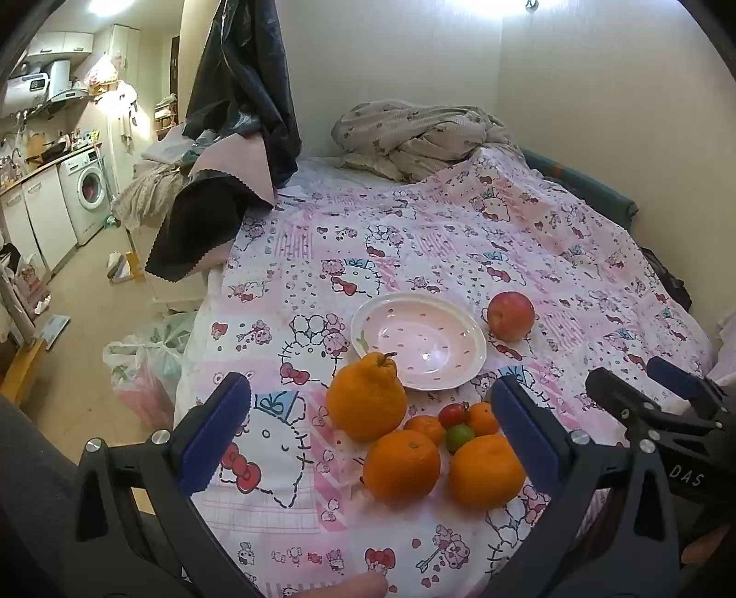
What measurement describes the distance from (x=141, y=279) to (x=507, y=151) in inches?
76.75

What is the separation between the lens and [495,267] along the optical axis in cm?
59.2

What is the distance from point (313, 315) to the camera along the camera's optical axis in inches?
17.18

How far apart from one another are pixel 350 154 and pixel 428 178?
1.484 feet

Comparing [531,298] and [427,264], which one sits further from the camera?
[427,264]

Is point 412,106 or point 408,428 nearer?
point 408,428

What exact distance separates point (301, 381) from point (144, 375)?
567 millimetres

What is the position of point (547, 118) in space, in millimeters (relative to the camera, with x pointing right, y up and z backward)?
(1009, 999, -1142)

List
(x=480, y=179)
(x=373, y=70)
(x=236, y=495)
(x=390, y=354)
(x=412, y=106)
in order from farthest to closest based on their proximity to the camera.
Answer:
1. (x=373, y=70)
2. (x=412, y=106)
3. (x=480, y=179)
4. (x=390, y=354)
5. (x=236, y=495)

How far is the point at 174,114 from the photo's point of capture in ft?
7.424

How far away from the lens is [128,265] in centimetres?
126.4

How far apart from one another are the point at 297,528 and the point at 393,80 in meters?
1.954

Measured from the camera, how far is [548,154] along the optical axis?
1223 mm

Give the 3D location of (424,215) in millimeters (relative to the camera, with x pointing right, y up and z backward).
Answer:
(157, 226, -781)

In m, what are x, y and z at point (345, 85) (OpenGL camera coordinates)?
(-0.144, 1.244, -1.349)

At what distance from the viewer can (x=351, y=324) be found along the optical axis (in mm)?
401

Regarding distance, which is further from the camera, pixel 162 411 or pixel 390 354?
pixel 162 411

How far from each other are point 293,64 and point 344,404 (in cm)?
177.4

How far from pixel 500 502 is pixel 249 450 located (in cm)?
25.7

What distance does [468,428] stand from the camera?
0.281m

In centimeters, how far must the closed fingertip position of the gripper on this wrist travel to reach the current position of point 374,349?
27.3

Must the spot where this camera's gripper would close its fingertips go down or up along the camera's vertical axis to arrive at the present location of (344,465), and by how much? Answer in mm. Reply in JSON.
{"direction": "down", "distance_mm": 141}

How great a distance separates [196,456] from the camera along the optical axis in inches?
2.49

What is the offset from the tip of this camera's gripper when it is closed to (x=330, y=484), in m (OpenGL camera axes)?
(-0.039, -0.154, -0.104)

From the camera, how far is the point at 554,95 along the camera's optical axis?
102.3cm

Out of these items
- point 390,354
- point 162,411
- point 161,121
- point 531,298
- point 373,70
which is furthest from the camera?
point 161,121

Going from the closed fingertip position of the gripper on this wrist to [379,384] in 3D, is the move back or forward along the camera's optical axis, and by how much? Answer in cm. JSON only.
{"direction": "forward", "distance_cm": 12.9}
